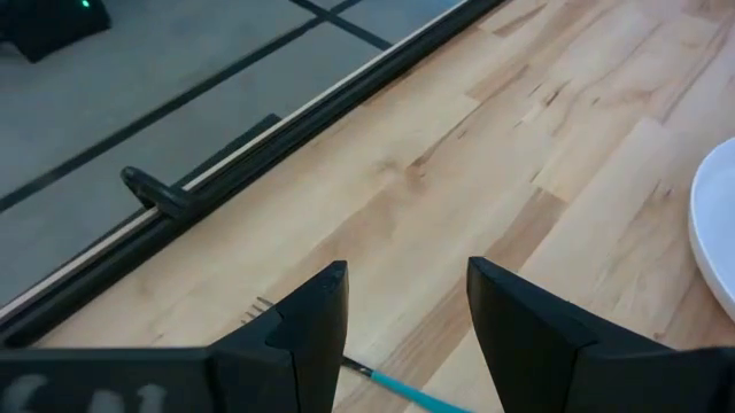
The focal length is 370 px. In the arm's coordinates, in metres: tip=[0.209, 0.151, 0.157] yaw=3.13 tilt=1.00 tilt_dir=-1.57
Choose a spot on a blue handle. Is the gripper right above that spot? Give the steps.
Blue handle: at (396, 386)
Spot straight below the gripper: (393, 392)
Offset right in the picture ≈ 0.002 m
Offset up in the picture ≈ 0.004 m
Picture right, in the arm's axes = (cos(yaw), sin(yaw)) = (cos(3.13), sin(3.13)) = (-1.000, 0.012)
Picture up, in the arm's axes = (-sin(yaw), cos(yaw)) = (-0.012, -1.000)
Move = offset right * picture right + offset up * picture up = 0.002 * (-1.000, 0.012) + 0.004 * (-0.012, -1.000) = (-0.002, -0.004) m
Target = tip + move = (0.209, 0.151) + (-0.002, -0.004) = (0.207, 0.147) m
Length of the move = sqrt((-0.002)^2 + (-0.004)^2) = 0.004 m
Lined up (within 0.02 m)? 0.004 < 0.02, so yes
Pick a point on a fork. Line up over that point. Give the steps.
Fork: at (417, 396)
Spot straight below the gripper: (393, 392)
Offset right in the picture ≈ 0.015 m
Offset up in the picture ≈ -0.003 m
Picture right, in the arm's axes = (cos(yaw), sin(yaw)) = (cos(3.13), sin(3.13)) = (-1.000, 0.012)
Picture up, in the arm's axes = (-sin(yaw), cos(yaw)) = (-0.012, -1.000)
Move = offset right * picture right + offset up * picture up = 0.015 * (-1.000, 0.012) + (-0.003) * (-0.012, -1.000) = (-0.015, 0.003) m
Target = tip + move = (0.209, 0.151) + (-0.015, 0.003) = (0.194, 0.154) m
Length of the move = sqrt((-0.015)^2 + 0.003^2) = 0.015 m
Lined up to begin with (within 0.02 m)? 0.015 < 0.02, so yes
